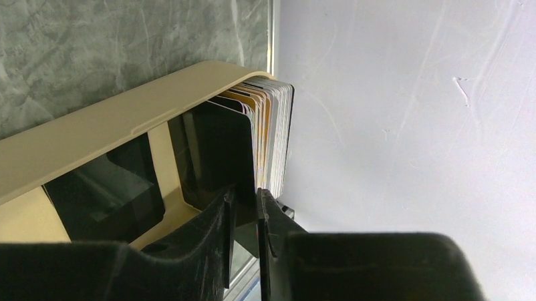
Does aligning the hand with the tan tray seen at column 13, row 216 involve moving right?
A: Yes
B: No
B
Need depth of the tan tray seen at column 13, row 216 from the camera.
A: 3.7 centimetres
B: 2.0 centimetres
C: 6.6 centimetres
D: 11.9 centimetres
D
